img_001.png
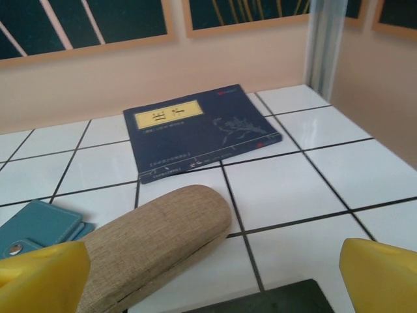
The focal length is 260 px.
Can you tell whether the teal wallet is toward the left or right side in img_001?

left

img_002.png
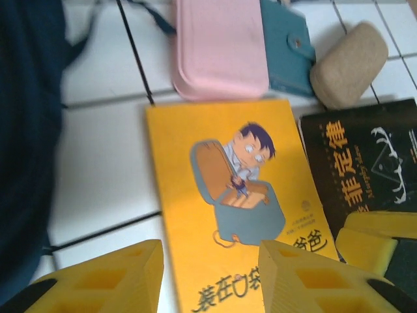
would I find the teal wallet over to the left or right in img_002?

right

